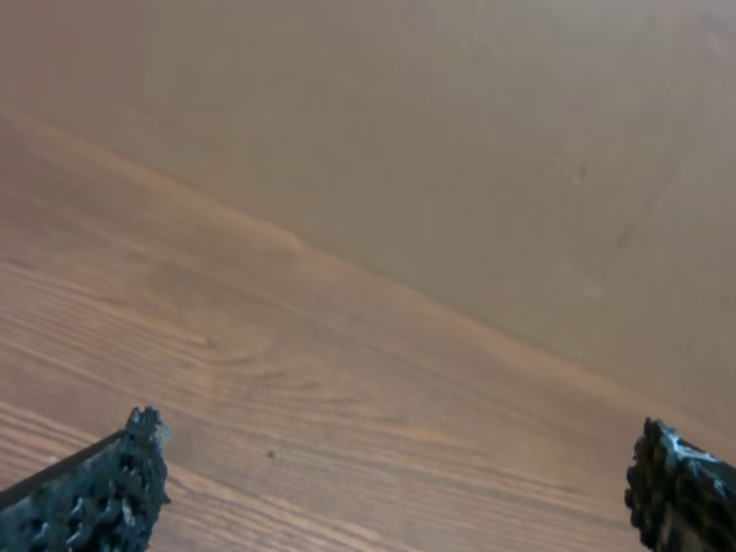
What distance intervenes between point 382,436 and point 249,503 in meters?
0.13

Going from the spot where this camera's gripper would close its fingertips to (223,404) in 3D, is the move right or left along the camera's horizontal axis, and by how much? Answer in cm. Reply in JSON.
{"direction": "left", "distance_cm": 11.2}

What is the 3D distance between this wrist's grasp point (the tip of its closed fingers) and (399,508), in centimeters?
29.9

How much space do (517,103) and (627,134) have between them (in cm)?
13.8

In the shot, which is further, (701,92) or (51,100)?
(51,100)

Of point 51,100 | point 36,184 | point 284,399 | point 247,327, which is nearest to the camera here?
point 284,399

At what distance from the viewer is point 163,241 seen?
0.52 meters

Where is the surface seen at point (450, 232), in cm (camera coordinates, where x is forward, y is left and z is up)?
(64.2, -10.7, 5.7)

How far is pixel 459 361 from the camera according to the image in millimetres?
568

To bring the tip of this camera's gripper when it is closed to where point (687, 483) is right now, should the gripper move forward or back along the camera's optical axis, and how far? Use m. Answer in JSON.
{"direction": "back", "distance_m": 0.019}

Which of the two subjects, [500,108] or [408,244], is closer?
[500,108]

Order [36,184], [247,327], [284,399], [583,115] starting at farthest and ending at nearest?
[583,115] > [36,184] > [247,327] > [284,399]

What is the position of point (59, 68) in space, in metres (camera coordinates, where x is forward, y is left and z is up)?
(0.602, 0.357, 0.241)

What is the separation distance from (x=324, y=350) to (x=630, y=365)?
0.48m

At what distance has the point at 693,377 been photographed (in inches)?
27.58

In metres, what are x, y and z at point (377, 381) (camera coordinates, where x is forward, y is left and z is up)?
(0.475, -0.010, -0.100)

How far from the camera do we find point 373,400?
0.45 meters

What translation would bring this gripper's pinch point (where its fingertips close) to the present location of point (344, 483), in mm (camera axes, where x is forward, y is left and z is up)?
(265, 23, -116)

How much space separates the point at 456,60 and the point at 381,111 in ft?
0.34

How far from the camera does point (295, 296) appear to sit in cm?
53.6

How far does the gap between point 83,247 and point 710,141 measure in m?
0.68

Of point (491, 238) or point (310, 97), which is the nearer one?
point (310, 97)

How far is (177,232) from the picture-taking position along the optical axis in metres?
0.55

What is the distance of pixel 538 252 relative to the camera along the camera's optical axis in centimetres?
64.2

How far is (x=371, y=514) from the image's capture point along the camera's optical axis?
347 millimetres

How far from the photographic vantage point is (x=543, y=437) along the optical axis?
51.2 centimetres

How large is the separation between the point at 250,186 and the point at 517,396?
0.41m
